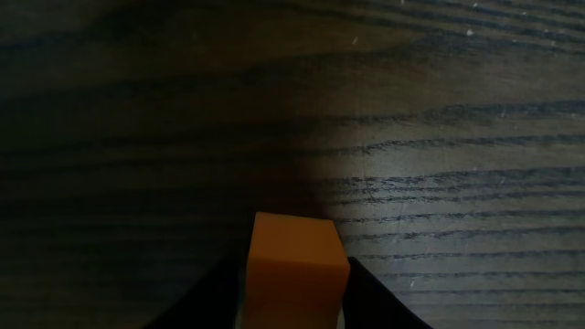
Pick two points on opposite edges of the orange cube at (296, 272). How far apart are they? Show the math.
Physical size ~ 2.6 cm
Opposite edges: (246, 270), (348, 276)
Size in pixels = sqrt((348 - 246)**2 + (276 - 270)**2) = 102 px
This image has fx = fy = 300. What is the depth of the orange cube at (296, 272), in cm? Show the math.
Distance from the camera = focal length * physical size / size in pixels = 300 * 2.6 / 102 = 7.6 cm
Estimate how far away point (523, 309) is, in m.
0.107
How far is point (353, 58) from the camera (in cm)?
8.3
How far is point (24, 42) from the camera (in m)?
0.079
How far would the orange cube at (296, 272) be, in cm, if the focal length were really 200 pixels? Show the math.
Distance from the camera = focal length * physical size / size in pixels = 200 * 2.6 / 102 = 5.1 cm
